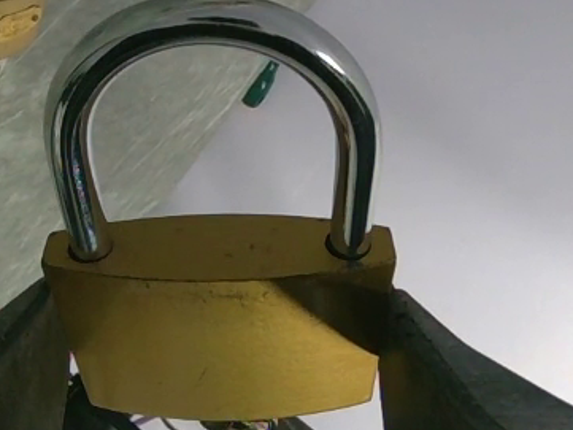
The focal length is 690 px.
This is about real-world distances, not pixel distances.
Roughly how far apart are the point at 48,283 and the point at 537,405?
0.089 metres

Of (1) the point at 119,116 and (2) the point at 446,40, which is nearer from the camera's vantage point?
(1) the point at 119,116

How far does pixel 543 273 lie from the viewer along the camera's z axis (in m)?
0.781

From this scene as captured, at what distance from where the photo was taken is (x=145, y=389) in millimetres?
141

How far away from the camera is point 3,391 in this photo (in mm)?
95

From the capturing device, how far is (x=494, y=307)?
794mm

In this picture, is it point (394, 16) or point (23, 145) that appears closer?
point (23, 145)

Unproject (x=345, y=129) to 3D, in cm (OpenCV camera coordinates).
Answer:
(0.9, -1.4, 10.9)

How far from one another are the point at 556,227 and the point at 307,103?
31.3cm

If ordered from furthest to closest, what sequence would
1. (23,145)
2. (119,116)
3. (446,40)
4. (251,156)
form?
(251,156) > (446,40) > (119,116) > (23,145)

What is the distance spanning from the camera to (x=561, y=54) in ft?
2.463

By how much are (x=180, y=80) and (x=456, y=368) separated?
45.4cm

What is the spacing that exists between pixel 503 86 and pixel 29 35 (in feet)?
1.969

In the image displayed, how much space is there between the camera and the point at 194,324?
129mm

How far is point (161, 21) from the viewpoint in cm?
9.7

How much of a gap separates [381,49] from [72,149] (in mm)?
704

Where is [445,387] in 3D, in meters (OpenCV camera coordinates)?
(0.021, 0.023, 0.094)

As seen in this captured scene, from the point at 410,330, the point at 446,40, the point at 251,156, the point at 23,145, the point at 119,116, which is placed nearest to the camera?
the point at 410,330

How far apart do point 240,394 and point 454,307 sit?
0.695 meters

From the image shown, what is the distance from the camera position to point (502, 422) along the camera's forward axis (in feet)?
0.262

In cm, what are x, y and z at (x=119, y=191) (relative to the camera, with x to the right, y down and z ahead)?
(-14.4, -2.1, 58.8)

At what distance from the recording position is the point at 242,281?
0.123m

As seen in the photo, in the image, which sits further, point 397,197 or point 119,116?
point 397,197
